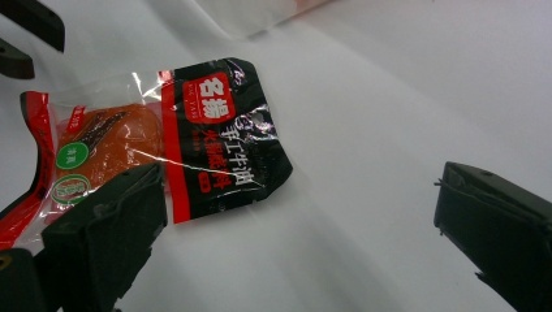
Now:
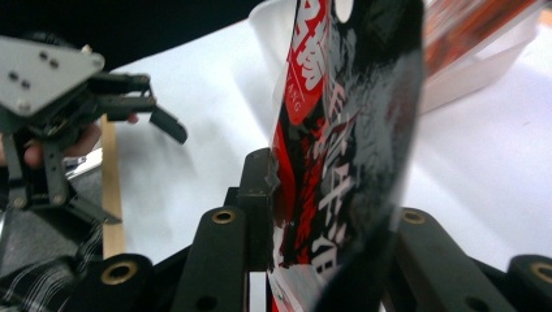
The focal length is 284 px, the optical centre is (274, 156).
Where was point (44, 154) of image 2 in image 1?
out of view
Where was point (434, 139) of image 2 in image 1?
[352, 19]
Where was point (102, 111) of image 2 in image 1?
out of view
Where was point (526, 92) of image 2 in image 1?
out of view
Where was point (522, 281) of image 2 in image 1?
on the gripper
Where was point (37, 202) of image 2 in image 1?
moved
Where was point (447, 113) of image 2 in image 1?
out of view
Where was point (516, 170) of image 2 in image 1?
[428, 38]
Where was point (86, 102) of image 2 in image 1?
out of view
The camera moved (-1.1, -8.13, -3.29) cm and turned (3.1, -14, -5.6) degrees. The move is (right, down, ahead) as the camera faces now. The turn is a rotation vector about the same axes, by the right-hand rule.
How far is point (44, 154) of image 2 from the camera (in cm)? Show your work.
In image 1: out of view, so can't triangulate
Depth ≈ 21.4 cm
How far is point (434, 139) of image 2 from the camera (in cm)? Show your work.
In image 1: (352, 19)
Lens distortion: small
Without the rotation = (352, 19) rotated by (-3.1, 14, 5.6) degrees = (445, 36)
Disparity in y = 36 - 139 = -103 px
Pixels from centre = 36 - 156 = -120 px
Depth = (focal length * move down - pixels from centre * move ahead) / disparity = (284 * (-8.13) - (-120) * (-3.29)) / (-103) = (-2308.92 - 394.8) / (-103) = -2703.72 / (-103) = 26.2 cm
